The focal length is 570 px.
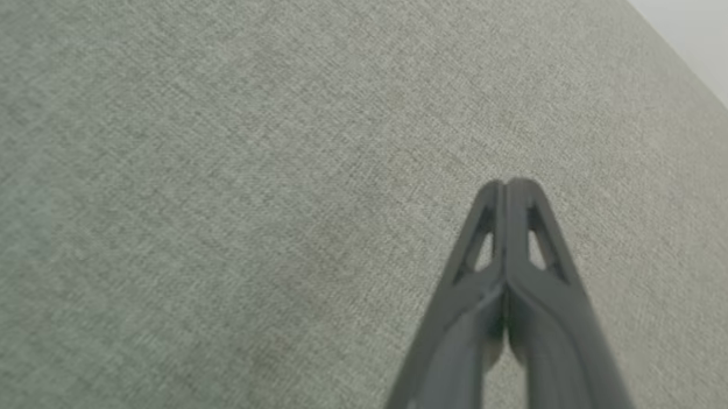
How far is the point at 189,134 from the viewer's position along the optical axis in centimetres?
16.5

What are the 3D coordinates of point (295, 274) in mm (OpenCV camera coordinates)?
(-18, 19, 162)

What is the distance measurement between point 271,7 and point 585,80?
0.523 ft

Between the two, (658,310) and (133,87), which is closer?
(133,87)

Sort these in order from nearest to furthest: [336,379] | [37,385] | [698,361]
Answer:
[37,385]
[336,379]
[698,361]

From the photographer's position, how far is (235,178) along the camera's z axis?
0.544 feet

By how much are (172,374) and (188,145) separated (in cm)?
5.9

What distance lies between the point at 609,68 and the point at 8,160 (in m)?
0.27

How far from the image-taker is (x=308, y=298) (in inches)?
6.30

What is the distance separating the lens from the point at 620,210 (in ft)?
0.76

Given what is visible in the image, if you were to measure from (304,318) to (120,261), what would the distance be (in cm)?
4.5

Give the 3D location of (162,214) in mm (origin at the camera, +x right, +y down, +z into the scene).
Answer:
(-49, 2, 155)

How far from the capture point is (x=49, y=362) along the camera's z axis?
5.30 inches

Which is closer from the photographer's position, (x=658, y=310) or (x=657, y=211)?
(x=658, y=310)

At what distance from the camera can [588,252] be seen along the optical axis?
0.21 meters

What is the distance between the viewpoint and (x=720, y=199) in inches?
11.27

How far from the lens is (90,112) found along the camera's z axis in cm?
15.8

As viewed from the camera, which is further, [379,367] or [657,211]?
[657,211]

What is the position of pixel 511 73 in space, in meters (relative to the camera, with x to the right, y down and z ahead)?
(0.064, -0.058, 0.239)

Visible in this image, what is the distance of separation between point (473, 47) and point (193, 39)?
11.2 centimetres

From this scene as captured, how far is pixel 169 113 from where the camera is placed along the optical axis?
166 millimetres

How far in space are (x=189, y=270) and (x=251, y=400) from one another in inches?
1.37

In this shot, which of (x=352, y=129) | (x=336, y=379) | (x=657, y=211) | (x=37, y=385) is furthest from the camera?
(x=657, y=211)
